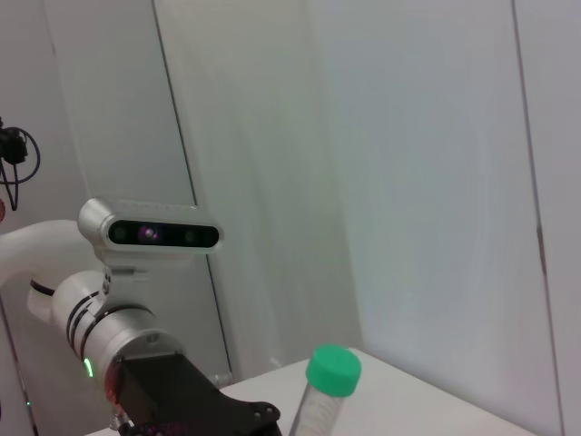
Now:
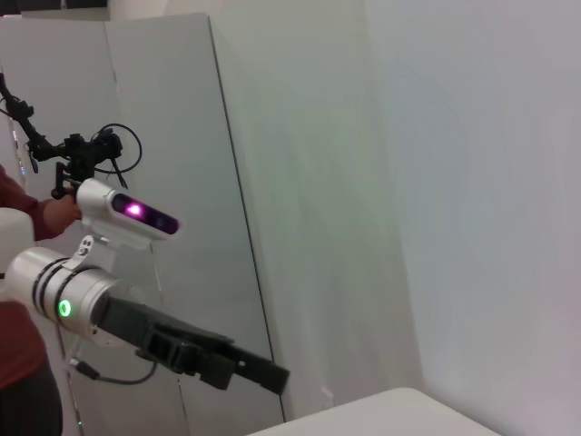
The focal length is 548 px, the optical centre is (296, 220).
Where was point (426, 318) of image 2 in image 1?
[365, 282]
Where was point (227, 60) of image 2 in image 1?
[170, 35]
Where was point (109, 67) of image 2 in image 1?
[47, 41]
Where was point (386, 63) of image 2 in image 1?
[325, 42]
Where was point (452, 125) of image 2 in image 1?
[385, 102]
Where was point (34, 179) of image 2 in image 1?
out of view
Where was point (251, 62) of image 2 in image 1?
[195, 38]
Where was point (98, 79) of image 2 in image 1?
[36, 54]
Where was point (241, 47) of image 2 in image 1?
[184, 23]
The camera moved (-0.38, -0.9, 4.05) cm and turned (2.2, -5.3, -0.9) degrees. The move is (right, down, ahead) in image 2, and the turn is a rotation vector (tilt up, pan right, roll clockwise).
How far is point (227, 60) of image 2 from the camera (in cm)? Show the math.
In image 1: (170, 35)
Lens distortion: small
With the camera's turn undone = (170, 35) rotated by (-2.2, 5.3, 0.9) degrees = (226, 59)
Shift in x = 226 - 227 = -1 px, too small to triangulate
Depth by eye ~ 179.2 cm
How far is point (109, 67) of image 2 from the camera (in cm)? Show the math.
In image 1: (47, 41)
Lens distortion: small
With the camera's turn undone = (47, 41) rotated by (-2.2, 5.3, 0.9) degrees = (111, 67)
Shift in x = 111 - 109 = 2 px, too small to triangulate
Depth by eye ~ 178.6 cm
